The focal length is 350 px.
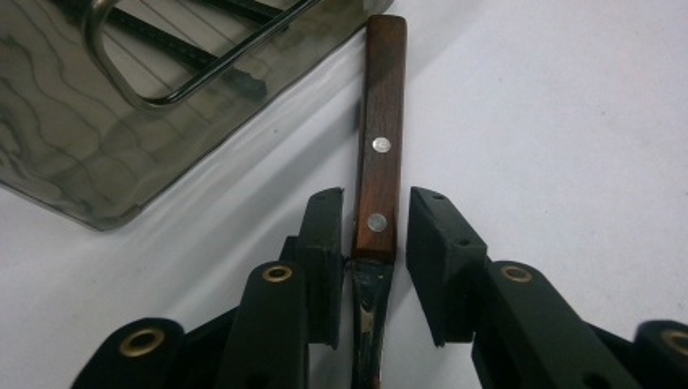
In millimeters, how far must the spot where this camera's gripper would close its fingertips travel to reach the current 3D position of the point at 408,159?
28

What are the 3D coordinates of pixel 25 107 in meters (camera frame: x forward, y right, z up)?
(0.067, -0.061, 0.017)

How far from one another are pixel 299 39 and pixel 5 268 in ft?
0.389

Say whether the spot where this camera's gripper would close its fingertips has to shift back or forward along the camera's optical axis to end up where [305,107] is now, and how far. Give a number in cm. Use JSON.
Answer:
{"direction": "forward", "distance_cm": 2.1}

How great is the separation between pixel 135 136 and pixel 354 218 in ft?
0.202

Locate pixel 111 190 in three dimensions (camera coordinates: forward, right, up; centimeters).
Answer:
(9.8, -6.5, 0.1)

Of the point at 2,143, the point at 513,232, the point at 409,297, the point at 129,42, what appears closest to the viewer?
the point at 2,143

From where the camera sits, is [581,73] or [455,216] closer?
[455,216]

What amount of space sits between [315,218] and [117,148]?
0.055 m

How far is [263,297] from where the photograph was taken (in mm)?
63

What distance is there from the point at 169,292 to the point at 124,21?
11.2 cm

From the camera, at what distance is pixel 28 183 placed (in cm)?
8.0

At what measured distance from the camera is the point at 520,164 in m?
0.128

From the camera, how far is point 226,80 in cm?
10.5

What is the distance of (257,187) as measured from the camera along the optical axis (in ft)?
0.399

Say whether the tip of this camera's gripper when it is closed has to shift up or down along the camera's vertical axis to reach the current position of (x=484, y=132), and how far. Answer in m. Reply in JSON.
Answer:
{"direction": "up", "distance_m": 0.031}

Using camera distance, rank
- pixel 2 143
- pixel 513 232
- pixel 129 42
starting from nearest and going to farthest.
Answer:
pixel 2 143 < pixel 513 232 < pixel 129 42

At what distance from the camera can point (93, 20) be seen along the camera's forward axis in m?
0.066

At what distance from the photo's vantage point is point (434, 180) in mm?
125

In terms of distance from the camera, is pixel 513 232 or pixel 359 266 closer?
pixel 359 266

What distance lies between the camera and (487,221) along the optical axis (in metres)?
0.119

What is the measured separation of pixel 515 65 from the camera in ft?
0.477

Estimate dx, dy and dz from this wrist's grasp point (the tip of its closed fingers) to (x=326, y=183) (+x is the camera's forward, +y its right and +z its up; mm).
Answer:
(10, -16, 11)

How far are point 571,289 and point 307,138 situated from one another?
10.1 cm

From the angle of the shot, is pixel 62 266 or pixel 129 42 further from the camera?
pixel 129 42

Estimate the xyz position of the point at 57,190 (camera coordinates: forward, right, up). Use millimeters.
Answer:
(86, -70, 1)

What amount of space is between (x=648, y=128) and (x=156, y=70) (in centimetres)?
19.2
